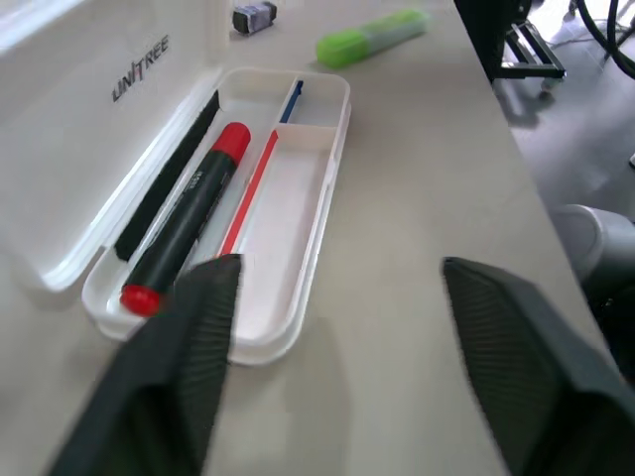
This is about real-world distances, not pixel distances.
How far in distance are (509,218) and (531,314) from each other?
0.137 metres

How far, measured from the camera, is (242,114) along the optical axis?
0.237m

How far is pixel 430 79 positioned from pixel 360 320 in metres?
0.197

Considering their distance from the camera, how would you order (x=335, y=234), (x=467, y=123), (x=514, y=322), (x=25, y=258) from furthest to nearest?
1. (x=467, y=123)
2. (x=335, y=234)
3. (x=25, y=258)
4. (x=514, y=322)

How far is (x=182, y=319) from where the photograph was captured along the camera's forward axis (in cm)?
7.1

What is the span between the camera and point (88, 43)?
125mm

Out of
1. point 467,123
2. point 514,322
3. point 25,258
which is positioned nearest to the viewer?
point 514,322

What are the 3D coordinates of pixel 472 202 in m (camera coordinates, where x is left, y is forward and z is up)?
(-0.078, 0.197, 0.019)

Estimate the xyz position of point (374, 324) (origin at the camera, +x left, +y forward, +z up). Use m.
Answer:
(-0.022, 0.153, -0.033)

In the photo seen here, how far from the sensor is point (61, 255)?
0.144 metres

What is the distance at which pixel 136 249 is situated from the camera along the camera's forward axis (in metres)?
0.168

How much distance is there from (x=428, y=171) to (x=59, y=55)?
16.7cm

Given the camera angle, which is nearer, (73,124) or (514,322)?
(514,322)

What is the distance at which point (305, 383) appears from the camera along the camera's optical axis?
138mm

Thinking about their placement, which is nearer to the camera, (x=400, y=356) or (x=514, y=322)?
(x=514, y=322)

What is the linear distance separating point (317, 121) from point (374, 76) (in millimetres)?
70

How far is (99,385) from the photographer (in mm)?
61

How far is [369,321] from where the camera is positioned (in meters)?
0.154

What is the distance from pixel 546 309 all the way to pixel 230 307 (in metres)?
0.067

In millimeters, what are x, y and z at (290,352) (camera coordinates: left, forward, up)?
(10, 145, -41)

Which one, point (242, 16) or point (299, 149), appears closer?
point (299, 149)

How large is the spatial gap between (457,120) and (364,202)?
96mm

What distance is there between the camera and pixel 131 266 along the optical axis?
0.545 feet
